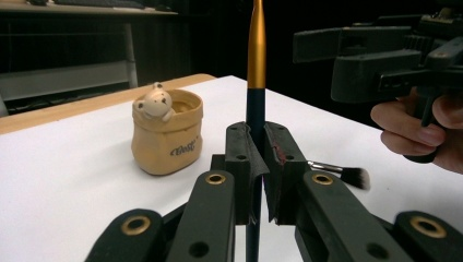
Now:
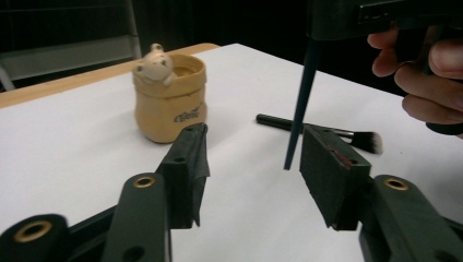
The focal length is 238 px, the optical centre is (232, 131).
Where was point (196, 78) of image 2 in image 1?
[193, 114]
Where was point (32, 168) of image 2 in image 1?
[24, 200]
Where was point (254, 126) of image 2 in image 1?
hidden
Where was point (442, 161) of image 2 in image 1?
[426, 197]
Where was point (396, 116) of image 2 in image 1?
[381, 150]
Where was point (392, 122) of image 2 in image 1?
[378, 158]
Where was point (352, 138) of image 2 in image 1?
[341, 173]
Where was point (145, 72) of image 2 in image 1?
[146, 109]
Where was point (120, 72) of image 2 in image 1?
[118, 101]
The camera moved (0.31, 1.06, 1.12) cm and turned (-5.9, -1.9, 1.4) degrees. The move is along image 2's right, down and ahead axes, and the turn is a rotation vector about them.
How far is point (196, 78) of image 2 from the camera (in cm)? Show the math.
Same point in image 1: (193, 114)
Lens distortion: small
With the camera's turn undone = (193, 114) rotated by (5.9, 1.9, -1.4) degrees = (200, 90)
Shift in y = 90 − 78 = 12 px
Pixels from centre = 90 − 131 = -41 px
Depth = (focal length × move down − pixels from centre × move ahead) ÷ shift = (238 × 1.06 − (-41) × 1.12) ÷ 12 = (252.28 − (-45.92)) ÷ 12 = 298.2 ÷ 12 = 24.8 cm
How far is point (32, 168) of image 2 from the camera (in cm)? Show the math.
Same point in image 1: (24, 200)
Lens distortion: small
With the camera's turn undone = (24, 200) rotated by (5.9, 1.9, -1.4) degrees = (44, 177)
Shift in x = 44 − 32 = 12 px
Pixels from centre = 44 − 232 = -188 px
Depth = (focal length × move right − pixels from centre × move ahead) ÷ shift = (238 × 0.31 − (-188) × 1.12) ÷ 12 = (73.78 − (-210.56)) ÷ 12 = 284.34 ÷ 12 = 23.7 cm
